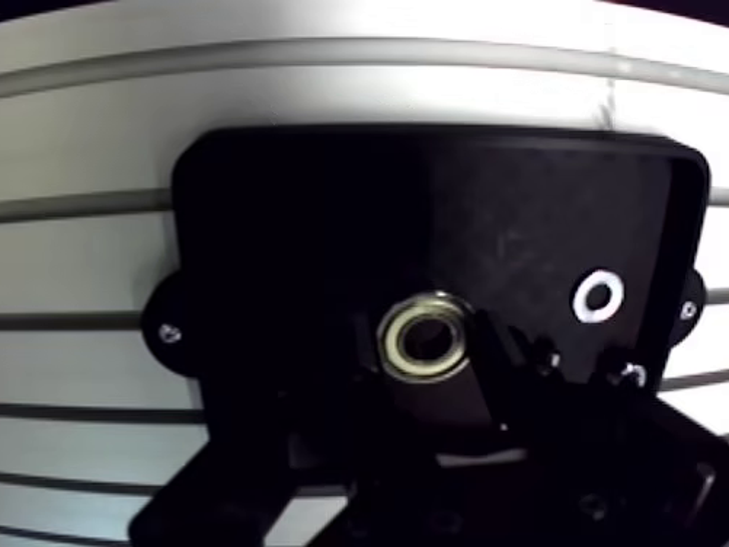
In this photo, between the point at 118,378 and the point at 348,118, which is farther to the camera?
the point at 118,378

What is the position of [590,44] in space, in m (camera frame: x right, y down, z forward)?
(0.084, -0.083, 0.180)

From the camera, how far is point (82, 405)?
22.5cm

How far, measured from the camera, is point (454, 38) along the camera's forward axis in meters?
0.177

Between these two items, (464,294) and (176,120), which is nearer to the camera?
(176,120)

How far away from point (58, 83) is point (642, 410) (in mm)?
210

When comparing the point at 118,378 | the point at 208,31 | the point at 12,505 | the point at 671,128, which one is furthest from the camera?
the point at 12,505

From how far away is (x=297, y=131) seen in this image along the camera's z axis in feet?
0.575

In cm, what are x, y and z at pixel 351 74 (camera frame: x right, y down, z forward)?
(-0.4, -6.6, 17.9)

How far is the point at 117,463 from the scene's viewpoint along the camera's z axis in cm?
24.2

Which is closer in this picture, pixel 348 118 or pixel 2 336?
pixel 348 118

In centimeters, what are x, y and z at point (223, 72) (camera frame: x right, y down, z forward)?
(-4.7, -6.8, 17.4)

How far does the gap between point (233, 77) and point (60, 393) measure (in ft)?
0.524

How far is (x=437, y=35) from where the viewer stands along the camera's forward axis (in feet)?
0.577

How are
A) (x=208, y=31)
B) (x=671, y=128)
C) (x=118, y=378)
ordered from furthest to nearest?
(x=118, y=378) → (x=671, y=128) → (x=208, y=31)

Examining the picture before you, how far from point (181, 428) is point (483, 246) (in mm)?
152

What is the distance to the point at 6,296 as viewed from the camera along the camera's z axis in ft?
0.655

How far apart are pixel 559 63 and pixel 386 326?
0.375 feet

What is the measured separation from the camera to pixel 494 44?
0.181 metres

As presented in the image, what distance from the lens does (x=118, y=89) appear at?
17.2 centimetres

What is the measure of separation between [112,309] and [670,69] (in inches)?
9.60

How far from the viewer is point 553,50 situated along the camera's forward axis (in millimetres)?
183

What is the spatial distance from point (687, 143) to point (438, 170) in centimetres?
11.0
